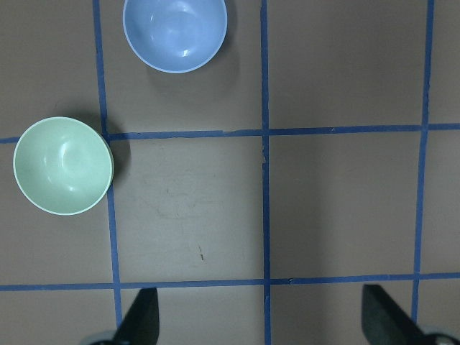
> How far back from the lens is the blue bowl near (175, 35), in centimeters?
47.8
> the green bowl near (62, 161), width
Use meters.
0.136
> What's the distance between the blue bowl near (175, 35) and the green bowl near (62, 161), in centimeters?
25.2
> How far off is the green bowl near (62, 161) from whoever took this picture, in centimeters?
50.5
